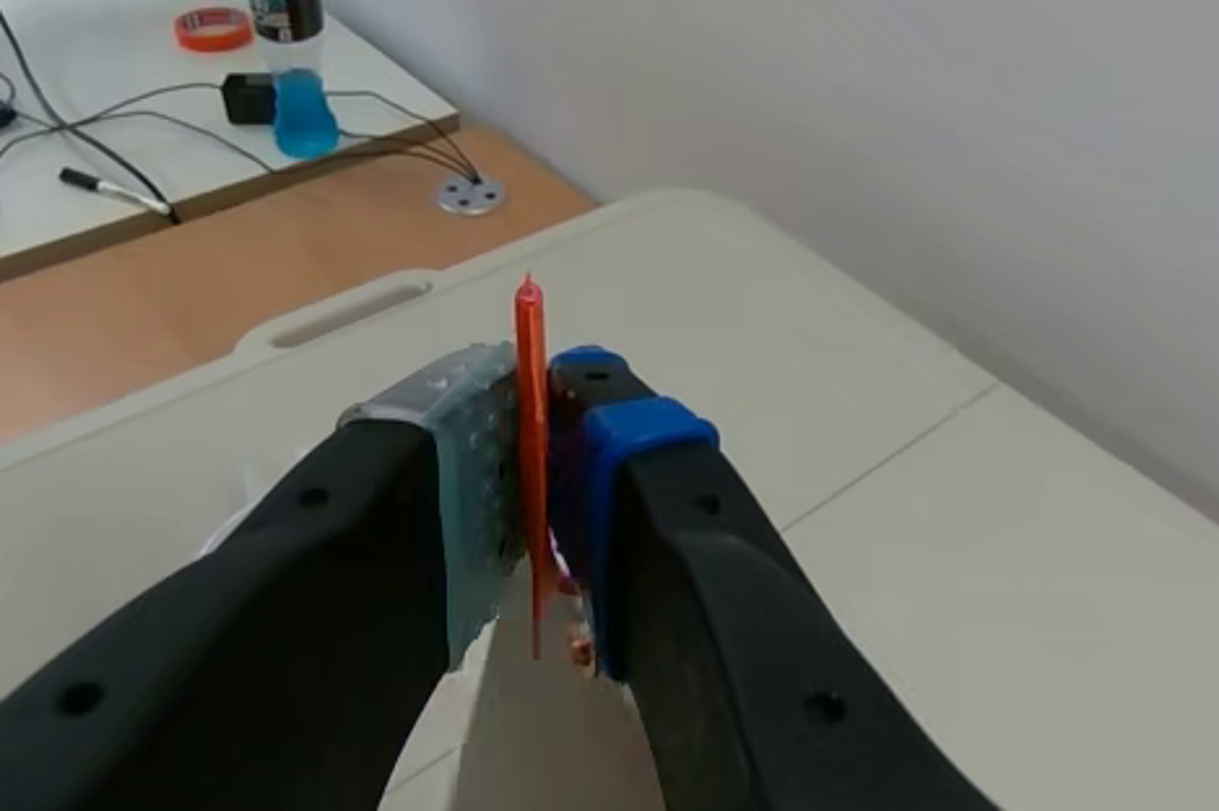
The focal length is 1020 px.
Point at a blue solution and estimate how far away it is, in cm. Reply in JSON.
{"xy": [307, 133], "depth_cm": 109.5}
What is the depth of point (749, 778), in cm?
6.1
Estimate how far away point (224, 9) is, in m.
1.33
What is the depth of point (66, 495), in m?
0.48
